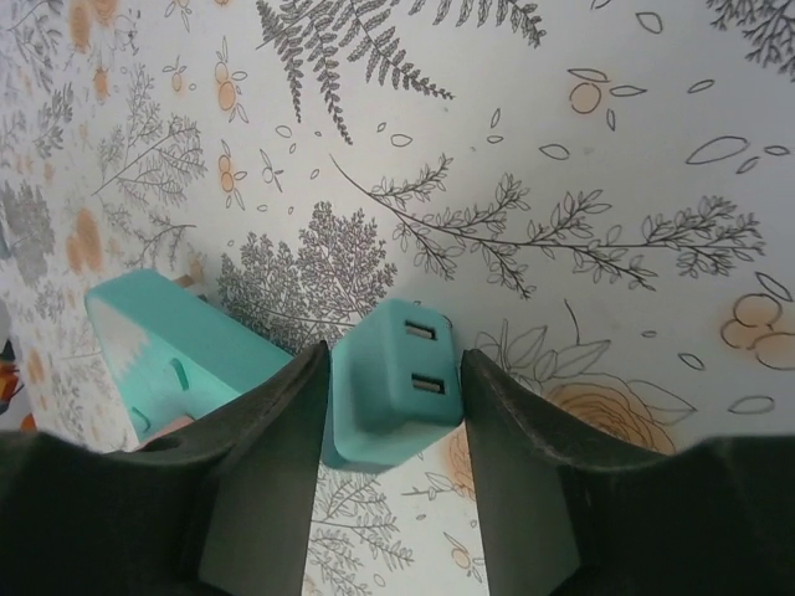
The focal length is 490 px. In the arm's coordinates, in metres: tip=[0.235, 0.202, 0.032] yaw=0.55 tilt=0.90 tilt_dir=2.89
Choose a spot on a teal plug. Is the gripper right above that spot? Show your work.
Teal plug: pixel (395, 385)
Going straight down, the gripper lands at: (394, 358)
Offset right in the image ≈ 0.013 m
Offset up in the image ≈ 0.000 m
Image right, in the arm's axes = (cos(yaw), sin(yaw)) = (cos(0.55), sin(0.55)) = (0.853, 0.523)
Image up, in the arm's axes = (-sin(yaw), cos(yaw)) = (-0.523, 0.853)
Move = offset right * image right + offset up * image up = 0.013 * (0.853, 0.523) + 0.000 * (-0.523, 0.853) = (0.011, 0.007) m
Goal = tip + move = (0.235, 0.202) + (0.011, 0.007) = (0.246, 0.209) m
Distance to move = sqrt(0.011^2 + 0.007^2) = 0.013 m
Lined up (within 0.02 m)? 0.013 < 0.02, so yes
